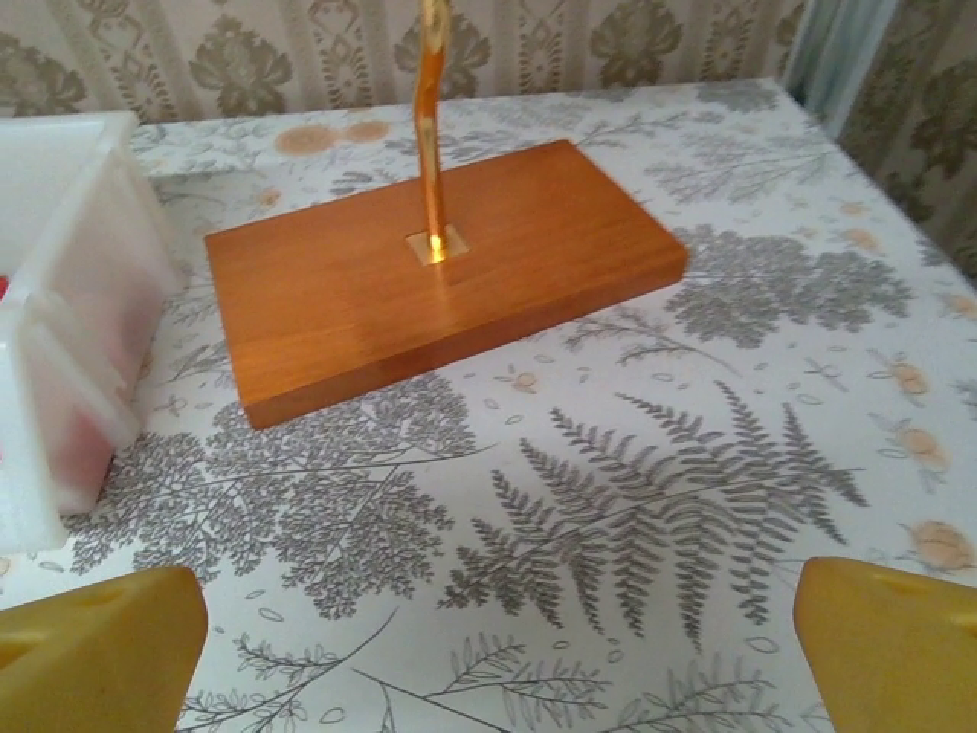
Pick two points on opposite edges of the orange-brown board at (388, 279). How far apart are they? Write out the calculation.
Actual size ≈ 20.8 cm
Edges: (226, 334), (630, 199)
Apparent size = √((630 - 226)² + (334 - 199)²) = 426 px
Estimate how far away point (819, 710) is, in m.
0.174
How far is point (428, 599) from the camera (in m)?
0.198
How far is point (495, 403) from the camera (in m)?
0.250
